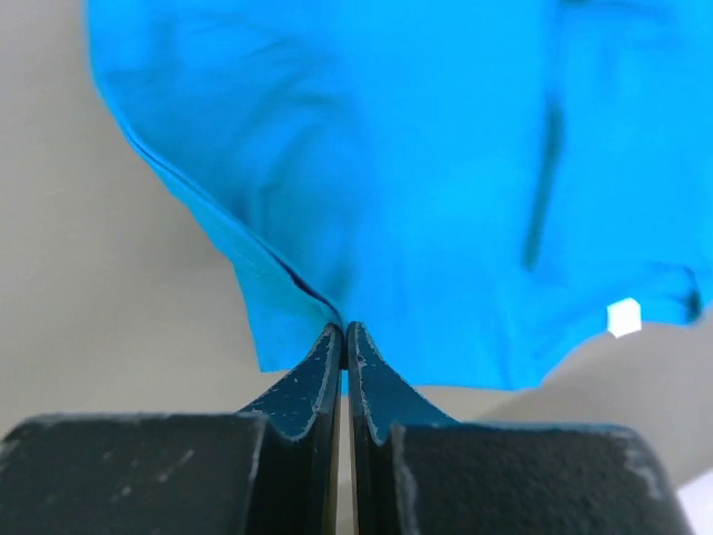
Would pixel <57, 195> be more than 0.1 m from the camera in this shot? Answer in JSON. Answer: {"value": true}
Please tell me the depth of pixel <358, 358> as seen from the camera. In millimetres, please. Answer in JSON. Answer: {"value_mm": 108}
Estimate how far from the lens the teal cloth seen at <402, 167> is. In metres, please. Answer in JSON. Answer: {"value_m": 0.218}
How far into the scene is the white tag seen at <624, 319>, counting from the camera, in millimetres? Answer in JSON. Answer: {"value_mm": 325}
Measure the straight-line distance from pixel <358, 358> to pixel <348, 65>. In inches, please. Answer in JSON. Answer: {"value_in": 5.4}
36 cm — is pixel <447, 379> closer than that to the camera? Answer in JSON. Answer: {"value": true}
